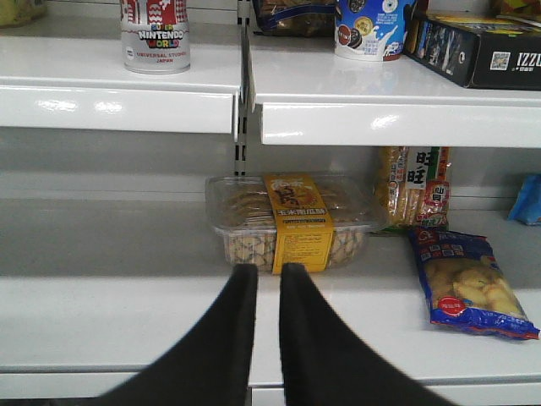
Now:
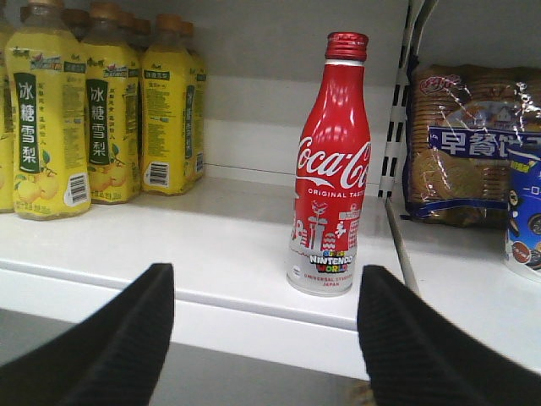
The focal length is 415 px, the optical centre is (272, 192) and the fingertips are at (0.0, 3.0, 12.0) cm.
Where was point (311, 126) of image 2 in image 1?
out of view
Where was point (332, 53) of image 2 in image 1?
out of view
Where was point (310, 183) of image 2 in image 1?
out of view
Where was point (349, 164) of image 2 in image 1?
out of view
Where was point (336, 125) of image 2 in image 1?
out of view
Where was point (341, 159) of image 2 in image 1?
out of view
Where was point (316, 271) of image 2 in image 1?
[147, 47]
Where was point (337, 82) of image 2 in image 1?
out of view
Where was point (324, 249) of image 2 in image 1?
[151, 22]
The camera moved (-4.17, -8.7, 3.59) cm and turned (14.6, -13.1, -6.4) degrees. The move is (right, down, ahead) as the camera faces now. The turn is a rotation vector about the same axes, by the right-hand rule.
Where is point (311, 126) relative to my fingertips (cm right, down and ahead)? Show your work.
Same point in image 1: out of view, so can't triangulate
Depth ≈ 28.6 cm
Right of the camera = (x - centre x) * depth / focal length = (311 - 272) * 28.6 / 415 = 2.7 cm
Down from the camera = (y - centre y) * depth / focal length = (126 - 192) * 28.6 / 415 = -4.5 cm
Offset = (right, down, depth) - fingertips = (2.7, -4.5, 28.6) - (0.0, 3.0, 12.0) = (2.7, -7.5, 16.6) cm
Is that point where the fingertips would close? no
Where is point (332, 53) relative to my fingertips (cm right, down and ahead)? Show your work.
Same point in image 1: out of view, so can't triangulate
Depth ≈ 27.5 cm
Right of the camera = (x - centre x) * depth / focal length = (332 - 272) * 27.5 / 415 = 4.0 cm
Down from the camera = (y - centre y) * depth / focal length = (53 - 192) * 27.5 / 415 = -9.2 cm
Offset = (right, down, depth) - fingertips = (4.0, -9.2, 27.5) - (0.0, 3.0, 12.0) = (4.0, -12.2, 15.5) cm
Is that point where the fingertips would close? no
